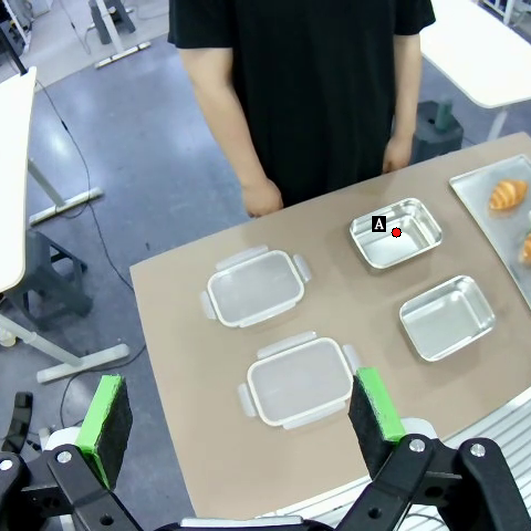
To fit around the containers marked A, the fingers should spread 12.3 cm.
